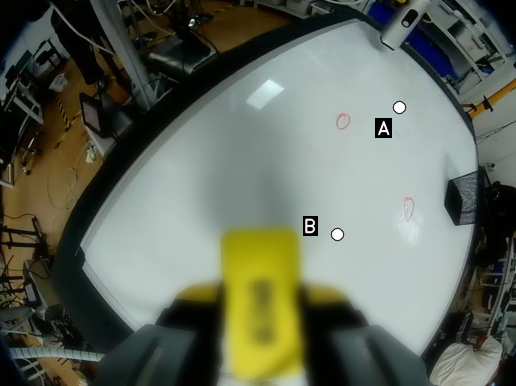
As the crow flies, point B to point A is 27.3 cm.
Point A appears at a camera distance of 25.0 cm.
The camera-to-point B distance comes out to 19.3 cm.
